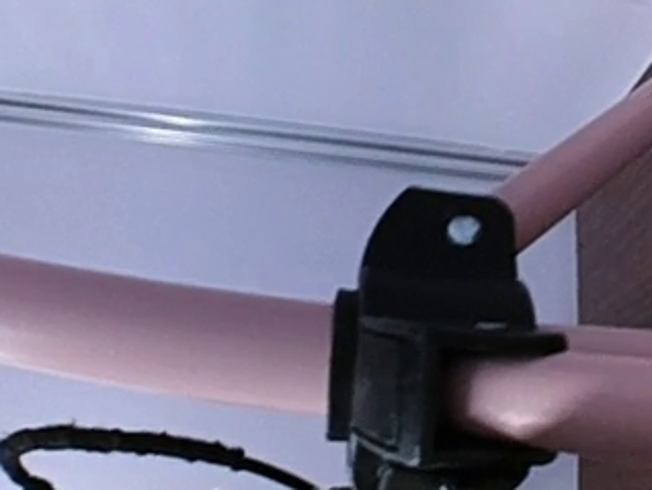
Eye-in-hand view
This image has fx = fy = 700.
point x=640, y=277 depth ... 540 mm
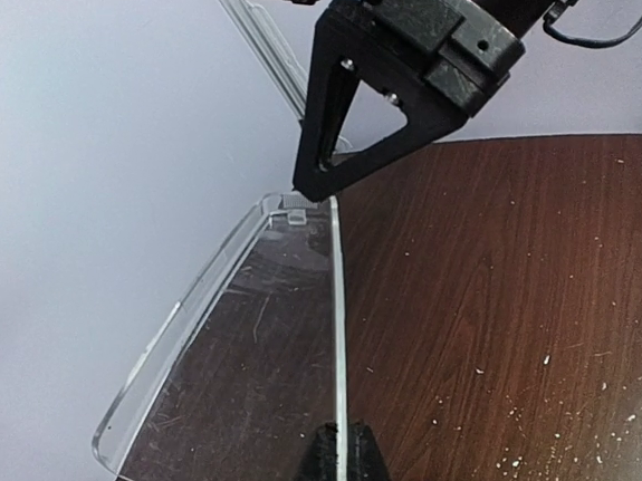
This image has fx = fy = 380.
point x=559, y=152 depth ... 462 mm
